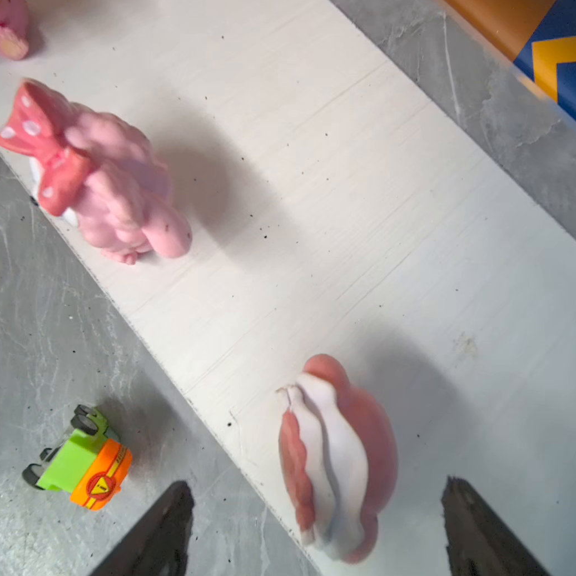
Depth to the figurine, please.
[a] 53mm
[b] 105mm
[b] 105mm

How far do I shift left or right to line up with the figurine (millimetres)?
6mm right.

